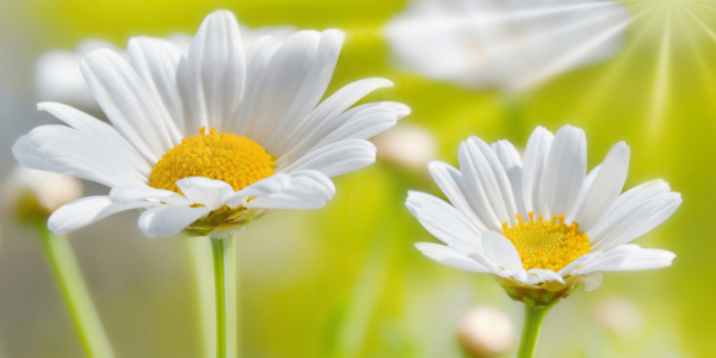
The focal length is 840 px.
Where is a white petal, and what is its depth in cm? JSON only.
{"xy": [347, 128], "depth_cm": 9.1}
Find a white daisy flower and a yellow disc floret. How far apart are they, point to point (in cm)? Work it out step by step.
White daisy flower: at (210, 129), depth ≈ 10.3 cm
Yellow disc floret: at (214, 161), depth ≈ 9.4 cm
Offset in the image plane ≈ 0.5 cm
Depth offset = 10.3 − 9.4 = 0.9 cm
Total distance = √(offset in the image plane² + depth offset²) = √(0.5² + 0.9²) = 1.0 cm
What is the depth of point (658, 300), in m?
0.143
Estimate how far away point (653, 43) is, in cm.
14.9
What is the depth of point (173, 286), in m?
0.152
